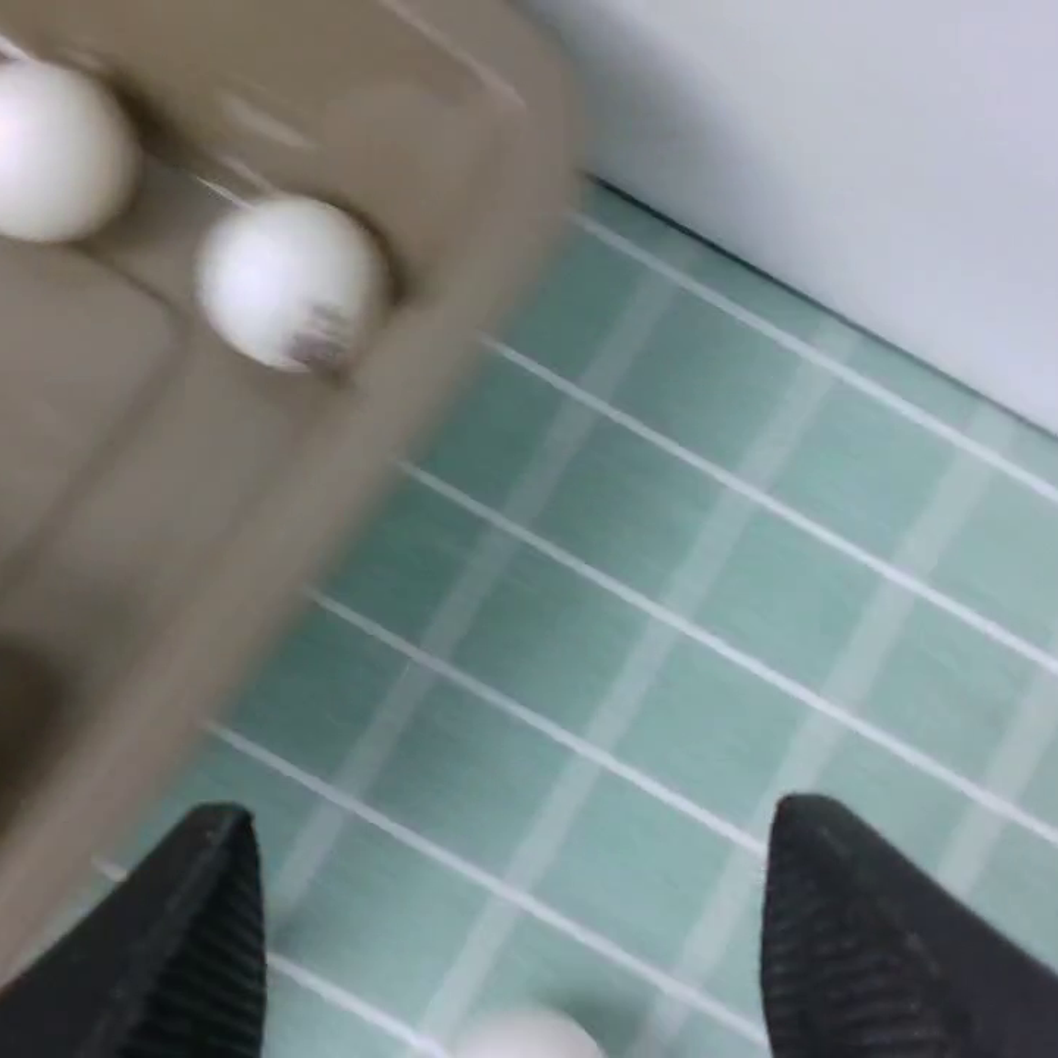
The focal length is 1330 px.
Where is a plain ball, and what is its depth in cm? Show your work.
Pixel: (290, 269)
Endpoints: (199, 284), (388, 284)
Size in the image = 388 - 199 = 189 px
Actual size ~ 4.3 cm
Distance = focal length * actual size / size in the image = 1330 * 4.3 / 189 = 30.3 cm
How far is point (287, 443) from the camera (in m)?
0.322
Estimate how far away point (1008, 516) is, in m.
0.345
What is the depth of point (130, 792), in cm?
22.3
